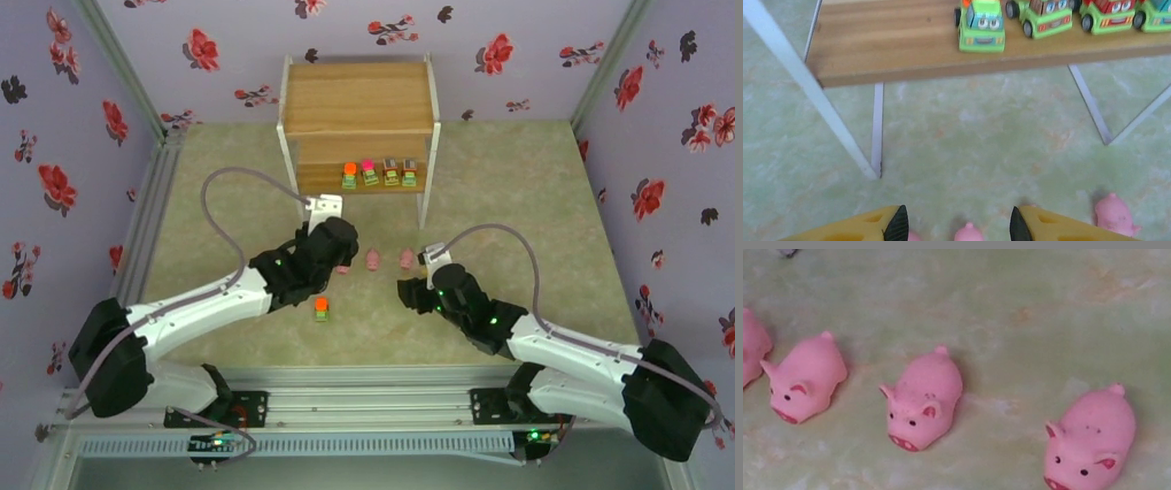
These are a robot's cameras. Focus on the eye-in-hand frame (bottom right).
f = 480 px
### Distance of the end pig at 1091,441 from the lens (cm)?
Looks like 19cm.

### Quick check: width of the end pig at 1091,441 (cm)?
Around 5cm, I'd say.

